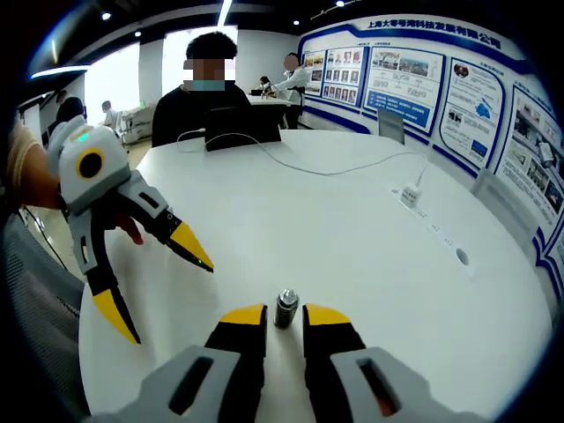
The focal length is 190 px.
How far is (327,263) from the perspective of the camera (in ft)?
0.690

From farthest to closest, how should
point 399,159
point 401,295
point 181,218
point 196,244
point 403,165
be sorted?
point 399,159
point 403,165
point 181,218
point 401,295
point 196,244

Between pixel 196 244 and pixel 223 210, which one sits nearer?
pixel 196 244

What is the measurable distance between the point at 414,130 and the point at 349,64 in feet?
5.328

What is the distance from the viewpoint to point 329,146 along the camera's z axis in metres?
0.551

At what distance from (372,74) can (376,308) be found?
292.8cm

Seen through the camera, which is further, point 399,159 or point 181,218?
point 399,159

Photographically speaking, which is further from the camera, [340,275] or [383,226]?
[383,226]

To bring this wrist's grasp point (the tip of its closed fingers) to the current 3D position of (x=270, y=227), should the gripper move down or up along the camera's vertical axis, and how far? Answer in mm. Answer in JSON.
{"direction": "up", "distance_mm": 49}

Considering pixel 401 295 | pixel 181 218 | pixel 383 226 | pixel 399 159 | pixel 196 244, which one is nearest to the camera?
pixel 196 244

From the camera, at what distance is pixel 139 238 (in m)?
0.172

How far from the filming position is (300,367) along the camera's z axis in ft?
0.392

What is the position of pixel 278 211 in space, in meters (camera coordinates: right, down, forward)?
(-0.010, -0.009, 0.275)

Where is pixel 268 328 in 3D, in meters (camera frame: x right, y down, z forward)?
(-0.015, 0.099, 0.147)

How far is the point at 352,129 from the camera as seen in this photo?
2628 mm

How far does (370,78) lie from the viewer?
188.9cm

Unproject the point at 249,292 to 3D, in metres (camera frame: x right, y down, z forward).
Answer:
(-0.036, 0.074, 0.174)

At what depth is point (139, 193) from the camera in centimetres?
13.4

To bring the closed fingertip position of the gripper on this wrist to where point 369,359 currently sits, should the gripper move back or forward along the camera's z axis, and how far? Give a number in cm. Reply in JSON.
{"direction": "back", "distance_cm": 8.1}

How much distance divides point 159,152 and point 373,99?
2682mm

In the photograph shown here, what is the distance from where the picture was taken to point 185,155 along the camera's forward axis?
1.434ft

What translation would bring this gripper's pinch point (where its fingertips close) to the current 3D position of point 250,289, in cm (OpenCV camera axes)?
(-3.9, 1.0, 5.1)

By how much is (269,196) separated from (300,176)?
0.098m

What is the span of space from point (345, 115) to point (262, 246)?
10.422 feet

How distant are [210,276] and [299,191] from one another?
20.7 cm

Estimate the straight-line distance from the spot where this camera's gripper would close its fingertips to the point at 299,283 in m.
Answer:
0.063

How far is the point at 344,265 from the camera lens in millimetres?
208
